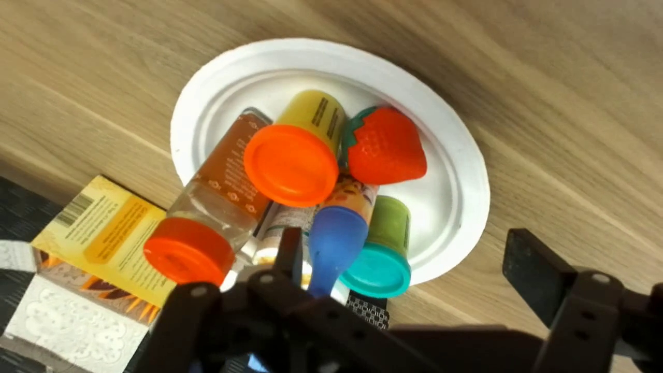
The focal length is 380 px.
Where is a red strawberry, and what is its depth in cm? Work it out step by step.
Position in the image: (388, 147)
Edge pixels: (374, 107), (390, 184)
Size in the image = √((390 − 374)² + (184 − 107)²) = 79 px
Physical size ≈ 4.4 cm
Distance = focal length × physical size ÷ size in the image = 380 × 4.4 ÷ 79 = 21.2 cm
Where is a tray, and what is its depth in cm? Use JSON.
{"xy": [469, 155], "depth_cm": 20.9}
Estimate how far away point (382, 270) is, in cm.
23.2
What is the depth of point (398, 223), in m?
0.25
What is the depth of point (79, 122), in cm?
30.6
